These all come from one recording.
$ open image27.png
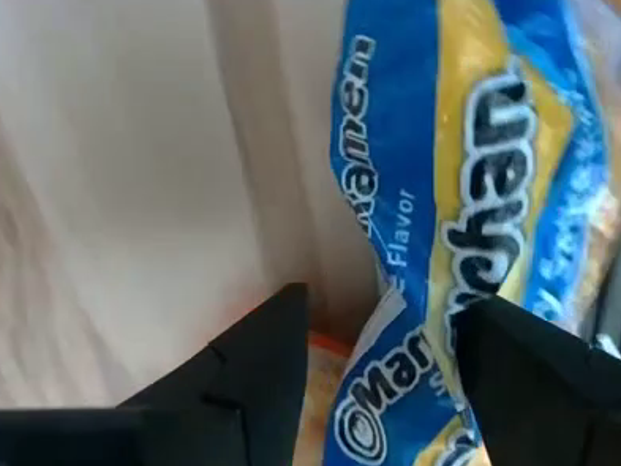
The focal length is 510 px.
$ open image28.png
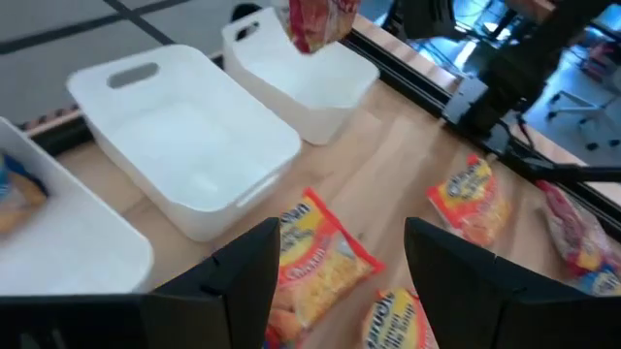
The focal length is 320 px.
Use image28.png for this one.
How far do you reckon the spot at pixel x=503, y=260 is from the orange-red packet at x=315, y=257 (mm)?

Roughly 246 mm

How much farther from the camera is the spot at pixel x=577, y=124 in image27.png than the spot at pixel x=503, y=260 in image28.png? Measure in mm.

26 mm

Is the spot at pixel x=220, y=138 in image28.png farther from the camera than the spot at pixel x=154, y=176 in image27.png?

Yes

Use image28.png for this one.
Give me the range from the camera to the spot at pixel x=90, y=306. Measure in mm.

Roughly 35 mm

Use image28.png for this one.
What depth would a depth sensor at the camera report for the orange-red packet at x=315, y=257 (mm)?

Roughly 308 mm

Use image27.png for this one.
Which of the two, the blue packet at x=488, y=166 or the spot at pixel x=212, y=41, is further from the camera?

The spot at pixel x=212, y=41

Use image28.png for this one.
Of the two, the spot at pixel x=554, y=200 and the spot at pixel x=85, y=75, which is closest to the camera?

The spot at pixel x=85, y=75

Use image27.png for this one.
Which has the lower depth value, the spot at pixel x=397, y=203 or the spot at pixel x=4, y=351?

The spot at pixel x=397, y=203

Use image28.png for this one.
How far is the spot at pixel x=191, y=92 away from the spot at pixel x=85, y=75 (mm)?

Roughly 120 mm

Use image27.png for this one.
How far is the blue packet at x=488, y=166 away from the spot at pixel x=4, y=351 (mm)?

Roughly 106 mm

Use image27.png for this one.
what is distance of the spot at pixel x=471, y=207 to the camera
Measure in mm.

Roughly 88 mm

